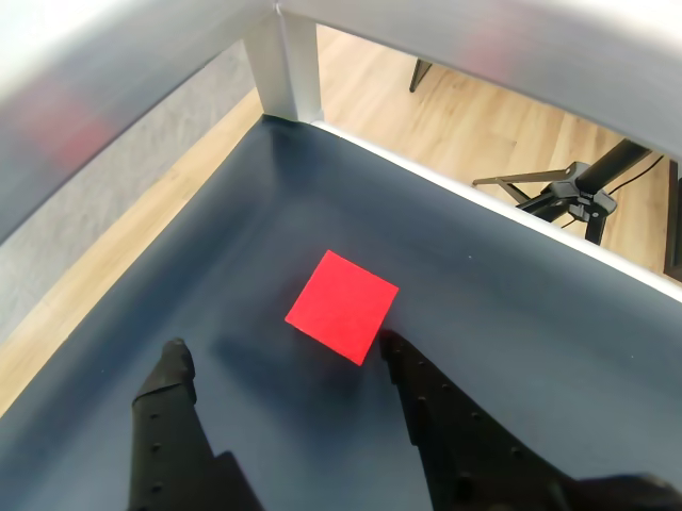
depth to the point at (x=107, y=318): 16.5 centimeters
